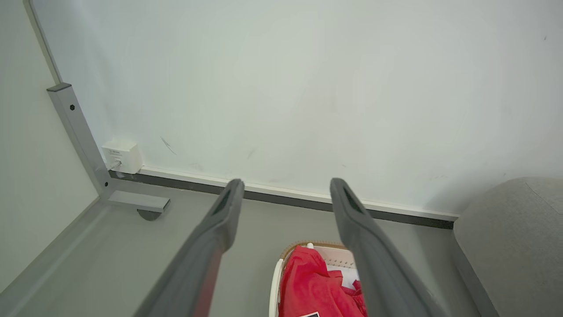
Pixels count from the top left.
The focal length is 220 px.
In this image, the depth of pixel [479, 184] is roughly 0.65 meters.
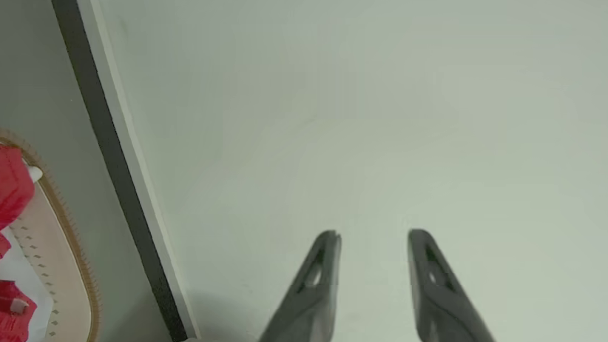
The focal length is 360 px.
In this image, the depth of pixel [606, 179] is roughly 0.51 meters.
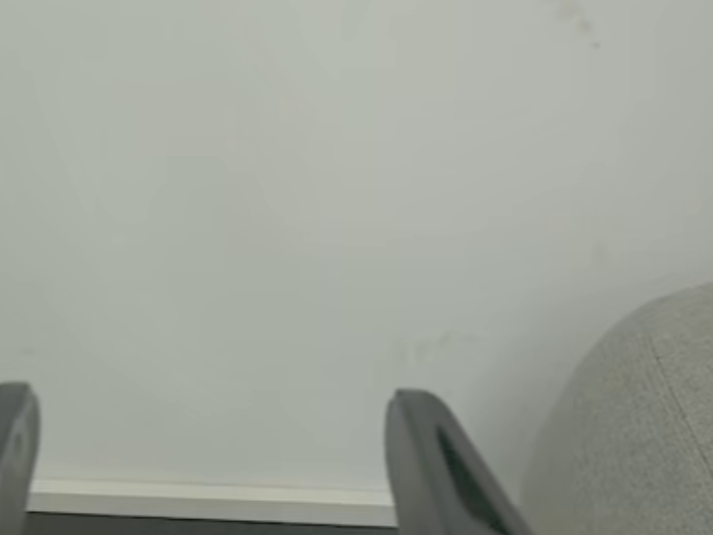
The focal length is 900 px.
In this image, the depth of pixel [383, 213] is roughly 0.58 meters.
